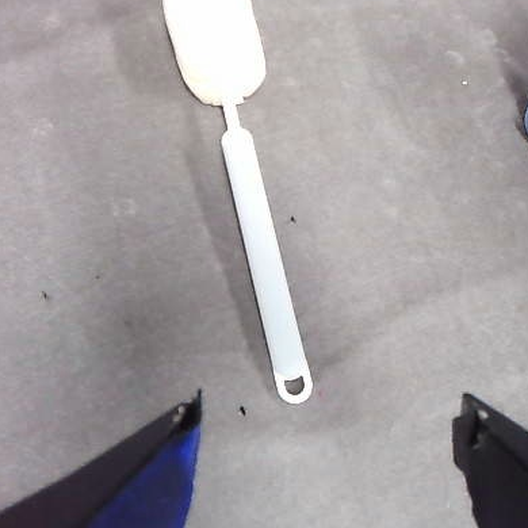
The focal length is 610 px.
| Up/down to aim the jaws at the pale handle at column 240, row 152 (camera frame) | Up |
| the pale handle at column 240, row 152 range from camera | 36.3 cm |
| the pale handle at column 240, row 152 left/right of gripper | Left |
